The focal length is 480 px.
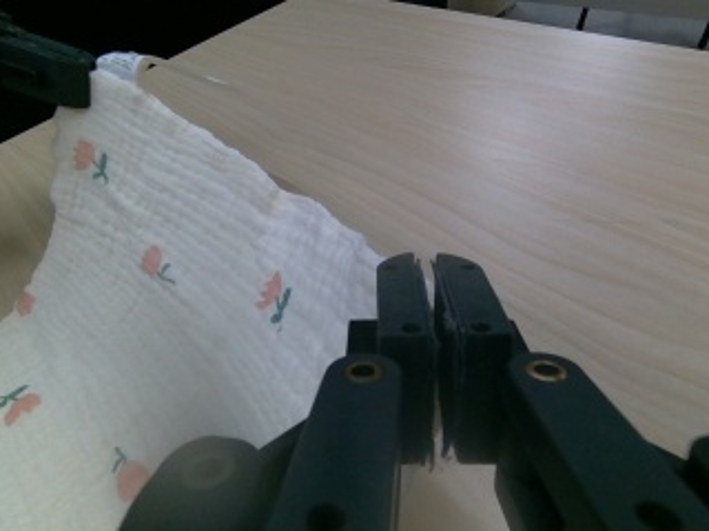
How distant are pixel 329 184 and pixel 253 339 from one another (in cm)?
14.9

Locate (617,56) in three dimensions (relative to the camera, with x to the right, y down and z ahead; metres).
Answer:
(0.194, -0.155, 0.342)

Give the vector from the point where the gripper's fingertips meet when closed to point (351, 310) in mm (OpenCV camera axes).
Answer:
(-16, 8, 40)

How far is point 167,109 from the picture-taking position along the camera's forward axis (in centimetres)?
23.2

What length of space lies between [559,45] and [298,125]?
0.714 ft

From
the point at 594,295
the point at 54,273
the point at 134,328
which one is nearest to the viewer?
the point at 594,295

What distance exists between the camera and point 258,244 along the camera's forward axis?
0.199 m

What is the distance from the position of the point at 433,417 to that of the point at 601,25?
1.990 m

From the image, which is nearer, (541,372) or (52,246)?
(541,372)

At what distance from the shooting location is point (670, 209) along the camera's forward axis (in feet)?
0.765

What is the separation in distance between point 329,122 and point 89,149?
16.8cm

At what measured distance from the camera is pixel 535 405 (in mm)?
60

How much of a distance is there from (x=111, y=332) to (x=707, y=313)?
0.274 m

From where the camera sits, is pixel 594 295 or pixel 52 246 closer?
pixel 594 295

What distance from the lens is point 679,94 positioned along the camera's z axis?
0.970ft

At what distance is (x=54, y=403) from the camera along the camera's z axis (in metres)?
0.237

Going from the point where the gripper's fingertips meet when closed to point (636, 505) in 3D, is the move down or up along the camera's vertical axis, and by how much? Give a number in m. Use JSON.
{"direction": "down", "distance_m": 0.017}

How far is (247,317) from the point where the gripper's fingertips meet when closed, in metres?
0.101

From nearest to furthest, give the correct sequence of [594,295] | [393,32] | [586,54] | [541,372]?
[541,372], [594,295], [586,54], [393,32]

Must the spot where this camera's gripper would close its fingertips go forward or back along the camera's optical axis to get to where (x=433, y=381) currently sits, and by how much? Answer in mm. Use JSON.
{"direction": "back", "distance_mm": 34}

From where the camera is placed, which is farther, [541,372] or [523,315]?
[523,315]

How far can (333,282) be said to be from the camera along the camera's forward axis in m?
0.163

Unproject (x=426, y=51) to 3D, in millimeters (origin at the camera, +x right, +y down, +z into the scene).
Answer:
(63, -186, 414)

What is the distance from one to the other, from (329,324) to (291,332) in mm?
19

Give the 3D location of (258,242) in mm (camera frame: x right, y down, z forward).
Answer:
(-39, -9, 199)

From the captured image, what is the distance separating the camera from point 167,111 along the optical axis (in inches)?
9.10

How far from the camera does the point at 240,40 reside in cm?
53.5
